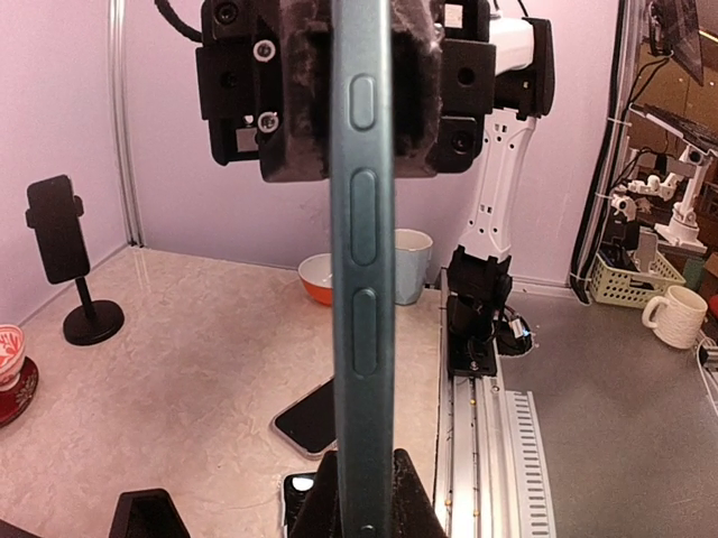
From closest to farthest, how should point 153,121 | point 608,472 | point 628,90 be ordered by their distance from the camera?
point 608,472
point 628,90
point 153,121

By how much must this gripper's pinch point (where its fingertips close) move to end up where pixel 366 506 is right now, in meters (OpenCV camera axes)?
(0.000, -0.009, -0.032)

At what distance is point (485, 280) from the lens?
19.72 inches

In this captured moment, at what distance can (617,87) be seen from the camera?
549 millimetres

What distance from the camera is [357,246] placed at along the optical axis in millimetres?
56

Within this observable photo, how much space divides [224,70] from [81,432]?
471 mm

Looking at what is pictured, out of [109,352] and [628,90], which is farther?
[628,90]

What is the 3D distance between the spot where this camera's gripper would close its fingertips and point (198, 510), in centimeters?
33.1

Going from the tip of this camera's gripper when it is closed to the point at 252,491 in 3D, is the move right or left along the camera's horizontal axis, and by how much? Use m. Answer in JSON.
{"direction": "left", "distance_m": 0.109}

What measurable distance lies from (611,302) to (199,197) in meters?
0.89

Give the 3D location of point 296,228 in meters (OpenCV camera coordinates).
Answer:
(-0.130, -0.085, 0.806)

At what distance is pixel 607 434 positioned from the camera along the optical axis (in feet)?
1.35

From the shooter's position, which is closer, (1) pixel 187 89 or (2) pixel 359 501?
(2) pixel 359 501

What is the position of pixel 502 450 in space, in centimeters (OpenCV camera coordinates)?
(16.3, 20.8, 40.4)

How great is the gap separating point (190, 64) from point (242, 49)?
2.404 feet

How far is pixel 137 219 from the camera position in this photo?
0.86 m

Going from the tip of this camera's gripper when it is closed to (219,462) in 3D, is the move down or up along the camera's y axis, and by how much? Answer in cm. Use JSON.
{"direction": "down", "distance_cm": 15.6}

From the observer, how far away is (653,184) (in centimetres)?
95.4

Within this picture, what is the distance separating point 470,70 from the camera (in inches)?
4.72

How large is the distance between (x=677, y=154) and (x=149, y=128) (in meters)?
1.11

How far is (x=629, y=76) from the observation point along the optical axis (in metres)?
0.53

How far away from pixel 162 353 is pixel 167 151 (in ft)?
1.57

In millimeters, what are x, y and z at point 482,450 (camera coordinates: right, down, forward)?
(139, 205, 404)

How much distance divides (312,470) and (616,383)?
45.3 cm

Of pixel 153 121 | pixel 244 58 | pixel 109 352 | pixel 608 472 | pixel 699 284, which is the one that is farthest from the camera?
pixel 699 284

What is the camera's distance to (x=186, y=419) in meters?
0.42

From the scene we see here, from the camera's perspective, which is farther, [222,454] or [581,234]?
[581,234]
